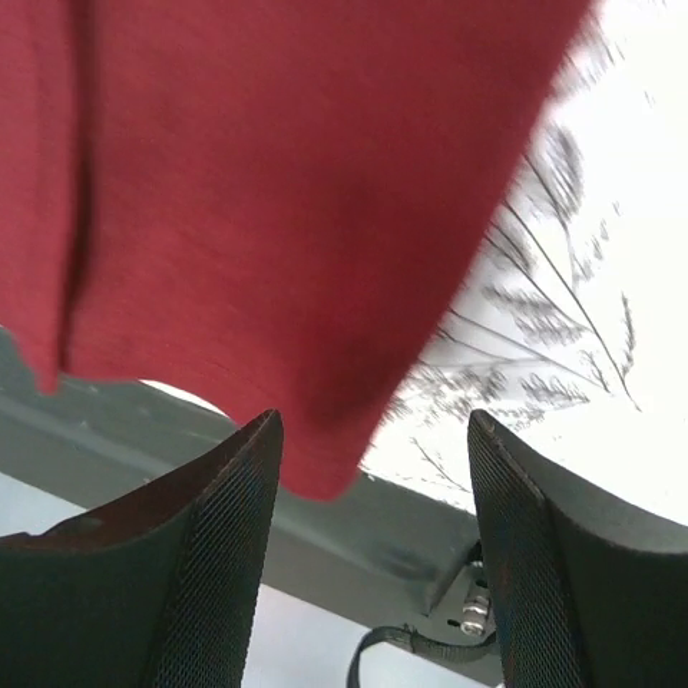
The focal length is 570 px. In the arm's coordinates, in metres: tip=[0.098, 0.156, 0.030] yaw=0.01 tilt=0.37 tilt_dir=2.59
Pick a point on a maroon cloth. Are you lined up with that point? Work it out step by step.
Maroon cloth: at (227, 201)
Where the gripper would land: (394, 377)
Offset right in the image: about -0.044 m
Offset up in the image: about 0.049 m
Image right, in the arm's axes = (cos(yaw), sin(yaw)) = (cos(0.01), sin(0.01)) = (1.000, 0.010)
Image up, in the arm's axes = (-sin(yaw), cos(yaw)) = (-0.010, 1.000)
Move = offset right * image right + offset up * image up = -0.044 * (1.000, 0.010) + 0.049 * (-0.010, 1.000) = (-0.044, 0.049) m
Target = tip + move = (0.098, 0.156) + (-0.044, 0.049) = (0.054, 0.205) m
Distance to move = sqrt((-0.044)^2 + 0.049^2) = 0.066 m
Lined up (within 0.02 m)? 0.066 >= 0.02, so no
